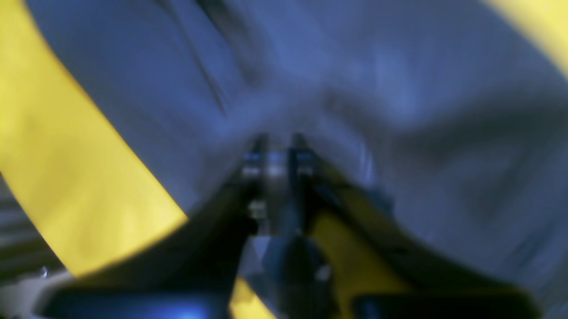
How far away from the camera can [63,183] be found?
193 mm

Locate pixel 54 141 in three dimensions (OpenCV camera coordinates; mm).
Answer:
(-186, -14, 195)

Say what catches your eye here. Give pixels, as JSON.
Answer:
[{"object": "puckered T-shirt", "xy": [399, 88]}]

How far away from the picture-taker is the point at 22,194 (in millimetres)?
199

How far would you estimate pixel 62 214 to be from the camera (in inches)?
7.57

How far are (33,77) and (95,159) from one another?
9.2cm

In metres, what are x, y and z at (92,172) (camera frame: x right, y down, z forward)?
(-0.149, 0.010, 0.189)

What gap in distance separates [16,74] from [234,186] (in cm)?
25.2

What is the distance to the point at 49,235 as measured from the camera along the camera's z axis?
19.1cm

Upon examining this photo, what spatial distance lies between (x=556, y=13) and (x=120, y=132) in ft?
0.938

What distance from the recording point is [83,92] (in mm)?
186

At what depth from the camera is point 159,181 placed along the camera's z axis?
0.566 feet

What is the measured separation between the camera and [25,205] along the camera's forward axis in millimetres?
198

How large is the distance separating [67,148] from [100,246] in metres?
0.082

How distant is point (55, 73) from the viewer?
0.194 m
